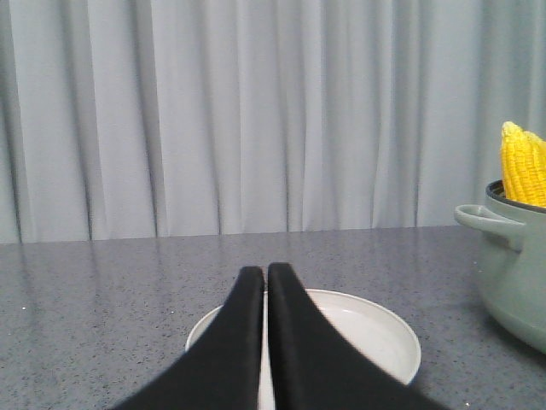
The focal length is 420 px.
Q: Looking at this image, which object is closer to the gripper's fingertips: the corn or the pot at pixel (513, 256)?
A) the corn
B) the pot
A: B) the pot
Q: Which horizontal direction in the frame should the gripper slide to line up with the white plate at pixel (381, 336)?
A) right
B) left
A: A) right
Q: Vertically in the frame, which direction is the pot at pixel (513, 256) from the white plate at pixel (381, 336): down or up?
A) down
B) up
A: B) up
